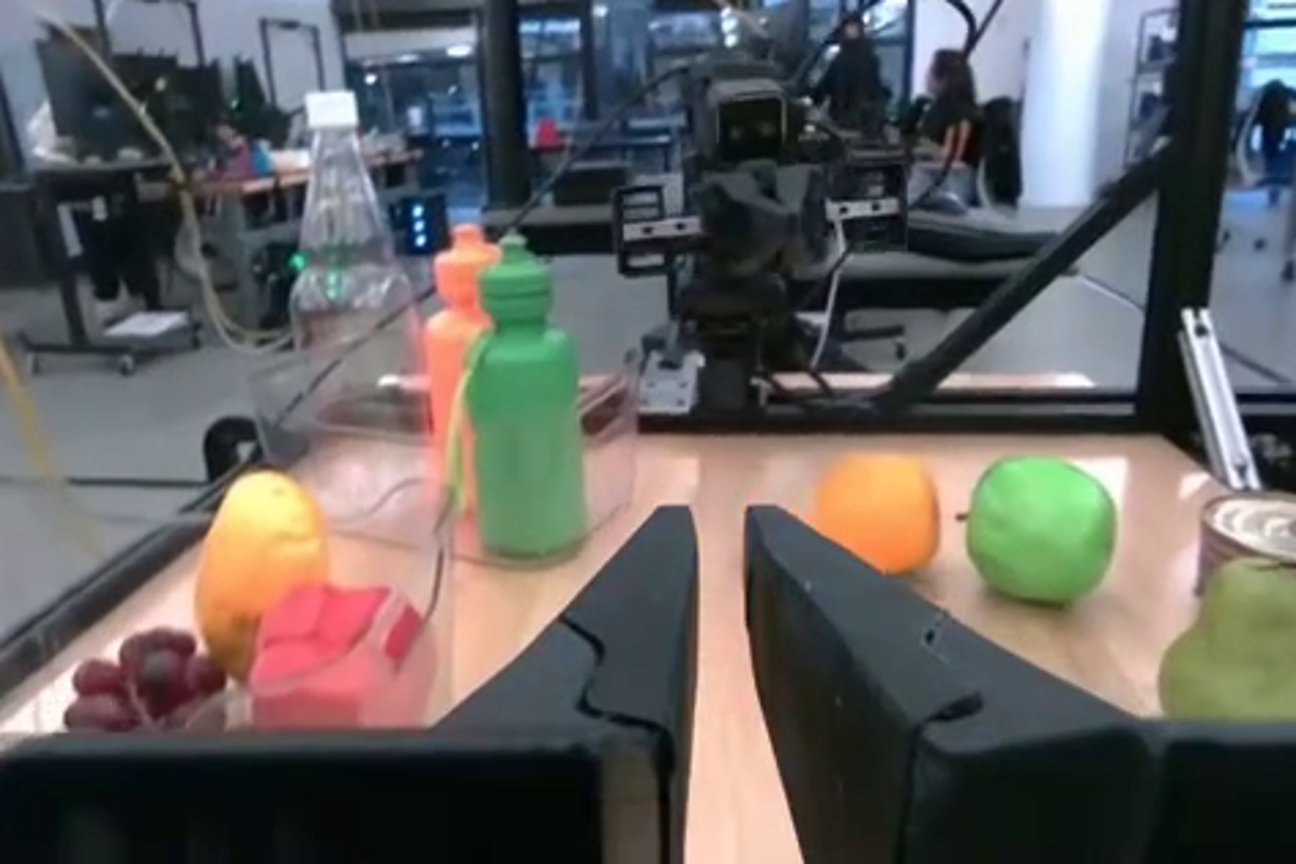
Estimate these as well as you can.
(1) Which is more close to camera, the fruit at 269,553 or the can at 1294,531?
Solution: The fruit
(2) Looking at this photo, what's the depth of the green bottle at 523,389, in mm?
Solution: 532 millimeters
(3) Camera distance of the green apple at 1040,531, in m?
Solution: 0.469 meters
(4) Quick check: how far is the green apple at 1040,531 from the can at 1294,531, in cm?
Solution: 14.2 centimeters
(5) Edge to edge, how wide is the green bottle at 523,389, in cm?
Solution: 6.6 centimeters
